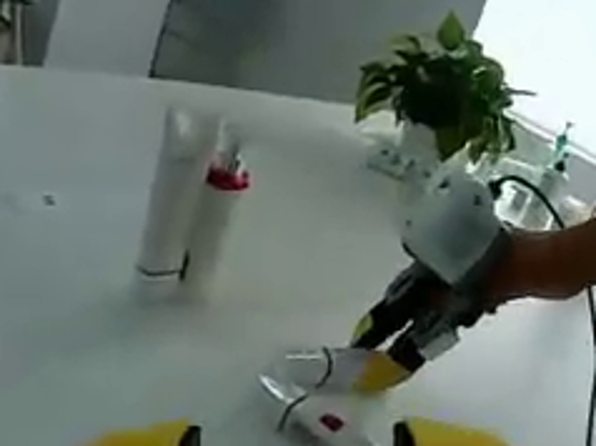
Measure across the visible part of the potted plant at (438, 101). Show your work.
Physical size ≈ 33.7 cm
Edges: (391, 51), (490, 157)
Size in pixels = √((490 - 391)² + (157 - 51)²) = 145 px
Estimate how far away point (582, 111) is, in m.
2.228
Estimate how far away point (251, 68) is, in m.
3.409
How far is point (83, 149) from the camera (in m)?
0.724
